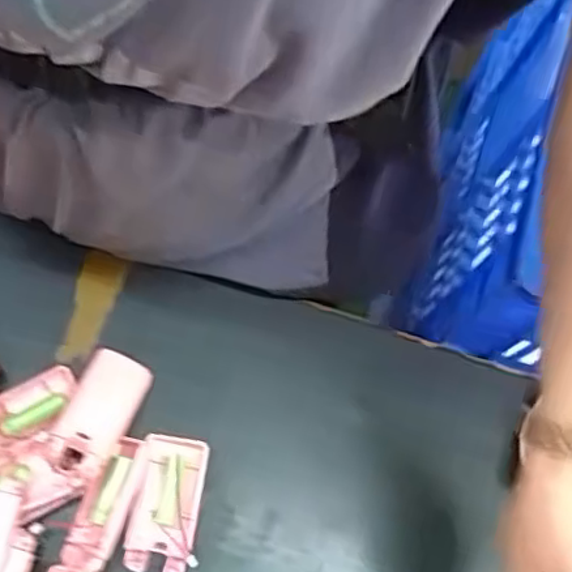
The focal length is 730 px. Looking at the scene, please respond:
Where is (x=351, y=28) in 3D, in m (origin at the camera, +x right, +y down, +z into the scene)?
(0.020, -0.083, 0.261)

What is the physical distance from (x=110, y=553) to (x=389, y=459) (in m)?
0.25

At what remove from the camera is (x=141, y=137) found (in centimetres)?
33.7

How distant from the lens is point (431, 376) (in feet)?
2.01

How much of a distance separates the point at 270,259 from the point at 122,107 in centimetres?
18.1

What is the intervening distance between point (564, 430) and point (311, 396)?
0.991 feet

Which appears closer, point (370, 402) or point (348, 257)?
point (348, 257)

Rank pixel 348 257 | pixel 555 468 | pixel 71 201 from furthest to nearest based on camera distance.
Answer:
pixel 348 257, pixel 71 201, pixel 555 468

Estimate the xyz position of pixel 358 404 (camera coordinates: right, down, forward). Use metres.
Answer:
(0.060, 0.103, 0.622)

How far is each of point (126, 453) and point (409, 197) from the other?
250 millimetres

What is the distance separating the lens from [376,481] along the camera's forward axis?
1.957ft

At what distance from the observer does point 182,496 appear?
0.47m

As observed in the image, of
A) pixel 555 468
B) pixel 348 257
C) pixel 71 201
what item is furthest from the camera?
pixel 348 257

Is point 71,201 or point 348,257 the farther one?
point 348,257

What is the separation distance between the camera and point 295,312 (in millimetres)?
647

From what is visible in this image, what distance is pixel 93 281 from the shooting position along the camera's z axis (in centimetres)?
52.8

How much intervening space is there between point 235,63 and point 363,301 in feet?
0.99

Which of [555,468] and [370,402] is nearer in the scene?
[555,468]

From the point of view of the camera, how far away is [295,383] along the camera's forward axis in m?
0.63

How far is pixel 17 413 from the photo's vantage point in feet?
1.63

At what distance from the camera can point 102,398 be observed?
0.48 metres

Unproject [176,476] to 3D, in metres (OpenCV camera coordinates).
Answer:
(-0.075, 0.132, 0.480)

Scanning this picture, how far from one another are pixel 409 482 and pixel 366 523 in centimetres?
4.8
